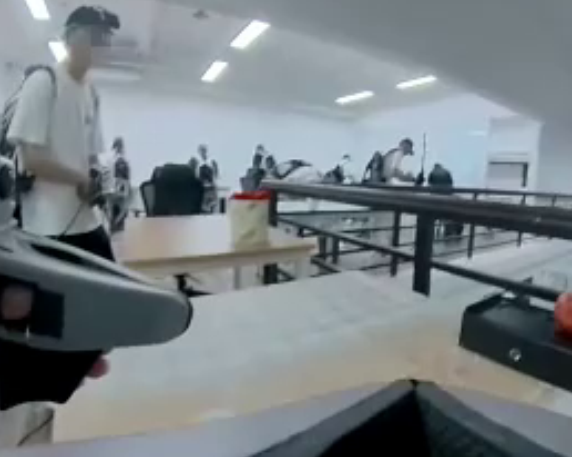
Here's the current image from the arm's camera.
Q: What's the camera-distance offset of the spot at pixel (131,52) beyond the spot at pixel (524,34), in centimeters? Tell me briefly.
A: Around 239 cm, I think.
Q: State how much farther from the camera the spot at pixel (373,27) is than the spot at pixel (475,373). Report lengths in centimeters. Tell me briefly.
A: 203 cm.
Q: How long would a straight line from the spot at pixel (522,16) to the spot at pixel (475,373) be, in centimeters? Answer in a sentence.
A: It comes to 422 cm.
